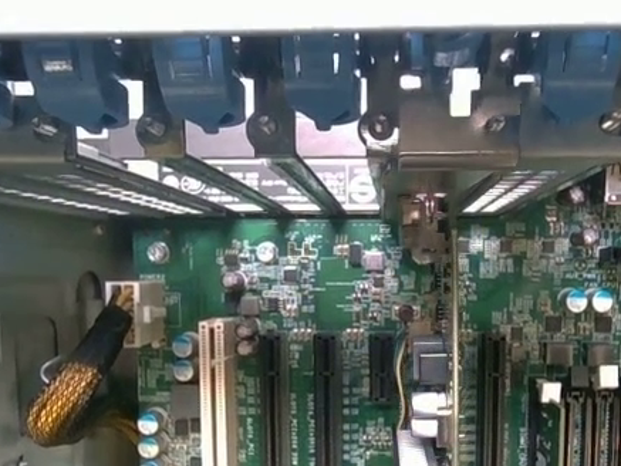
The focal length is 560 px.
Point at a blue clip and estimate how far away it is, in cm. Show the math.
Position in the image: (195, 81)
Opposite edges: (163, 90), (236, 74)
Size in the image = sqrt((236 - 163)^2 + (90 - 74)^2) = 75 px
Physical size: about 1.2 cm
Depth = focal length * physical size / size in the image = 560 * 1.2 / 75 = 9.0 cm
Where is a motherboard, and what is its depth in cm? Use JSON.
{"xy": [351, 451], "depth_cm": 21.6}
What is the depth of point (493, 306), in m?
0.210
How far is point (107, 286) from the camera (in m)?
0.191
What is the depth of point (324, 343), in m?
0.209
